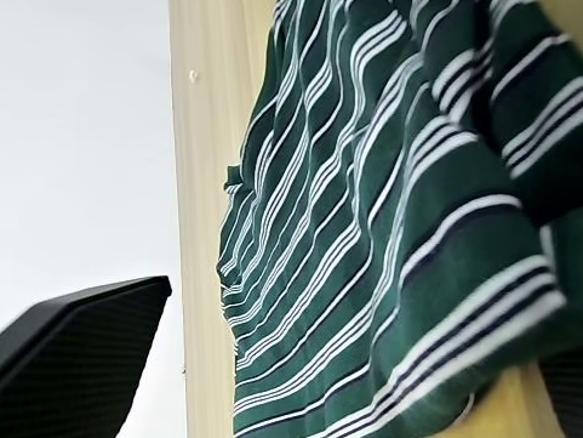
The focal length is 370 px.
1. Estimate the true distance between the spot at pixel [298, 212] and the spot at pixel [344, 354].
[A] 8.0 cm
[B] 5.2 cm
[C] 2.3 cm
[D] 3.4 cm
A
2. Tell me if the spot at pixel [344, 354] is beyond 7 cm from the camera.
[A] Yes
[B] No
A
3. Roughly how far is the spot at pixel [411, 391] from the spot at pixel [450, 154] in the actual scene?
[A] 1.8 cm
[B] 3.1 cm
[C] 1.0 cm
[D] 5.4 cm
D
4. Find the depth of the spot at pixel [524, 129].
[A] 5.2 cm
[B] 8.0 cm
B
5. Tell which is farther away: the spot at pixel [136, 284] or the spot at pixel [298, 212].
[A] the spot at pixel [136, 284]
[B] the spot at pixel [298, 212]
B
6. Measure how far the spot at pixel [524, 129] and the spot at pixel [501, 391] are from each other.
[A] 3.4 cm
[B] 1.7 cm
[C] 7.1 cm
C
